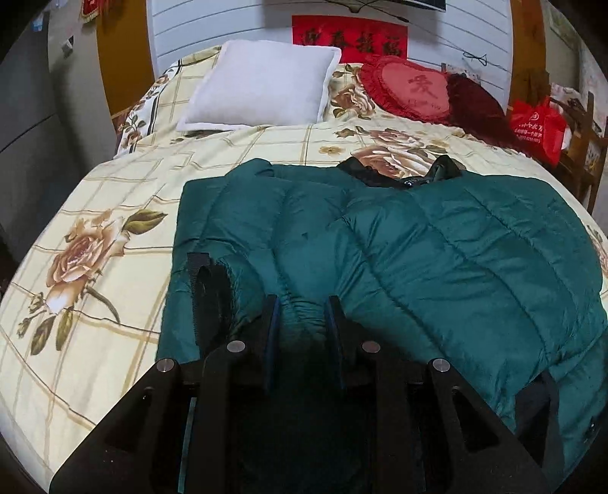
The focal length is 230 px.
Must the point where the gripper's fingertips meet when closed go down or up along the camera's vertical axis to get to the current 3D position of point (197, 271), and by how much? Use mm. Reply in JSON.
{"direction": "up", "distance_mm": 22}

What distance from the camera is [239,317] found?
0.108 meters

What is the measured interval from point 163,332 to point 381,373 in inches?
4.52

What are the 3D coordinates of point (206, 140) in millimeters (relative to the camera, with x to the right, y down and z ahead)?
(-222, -256, 475)

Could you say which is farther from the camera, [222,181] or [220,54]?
[220,54]

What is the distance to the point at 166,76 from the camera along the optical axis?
606mm

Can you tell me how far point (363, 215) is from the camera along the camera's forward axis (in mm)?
139

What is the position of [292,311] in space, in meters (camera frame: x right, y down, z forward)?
(-0.004, 0.032, 0.118)

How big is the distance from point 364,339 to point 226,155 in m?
0.402

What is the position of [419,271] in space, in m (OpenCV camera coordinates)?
(0.069, 0.013, 0.124)

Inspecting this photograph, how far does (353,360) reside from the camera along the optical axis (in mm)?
73

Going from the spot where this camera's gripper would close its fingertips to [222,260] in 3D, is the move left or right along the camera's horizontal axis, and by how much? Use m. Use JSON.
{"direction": "left", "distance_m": 0.044}

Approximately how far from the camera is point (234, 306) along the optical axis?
11.0cm

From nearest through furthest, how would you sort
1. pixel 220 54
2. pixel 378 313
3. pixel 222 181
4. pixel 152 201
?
pixel 378 313 → pixel 222 181 → pixel 152 201 → pixel 220 54

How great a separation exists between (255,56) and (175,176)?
1.604 feet

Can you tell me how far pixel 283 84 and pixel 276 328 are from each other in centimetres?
63.4

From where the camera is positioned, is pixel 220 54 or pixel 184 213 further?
pixel 220 54

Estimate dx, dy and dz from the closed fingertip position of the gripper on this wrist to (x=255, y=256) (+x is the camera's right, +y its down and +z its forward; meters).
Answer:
(-0.026, -0.030, 0.003)

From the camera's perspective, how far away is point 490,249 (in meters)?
0.122

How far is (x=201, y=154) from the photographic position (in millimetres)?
388

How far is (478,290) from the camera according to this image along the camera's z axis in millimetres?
108

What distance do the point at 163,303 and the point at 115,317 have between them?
0.188 feet

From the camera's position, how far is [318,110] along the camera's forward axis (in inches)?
22.15

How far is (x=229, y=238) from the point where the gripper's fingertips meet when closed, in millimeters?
63

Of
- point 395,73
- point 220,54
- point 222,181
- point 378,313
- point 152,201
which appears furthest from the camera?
point 395,73

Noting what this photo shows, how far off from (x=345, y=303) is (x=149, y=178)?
0.418 metres

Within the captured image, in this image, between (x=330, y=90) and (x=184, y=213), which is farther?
(x=330, y=90)
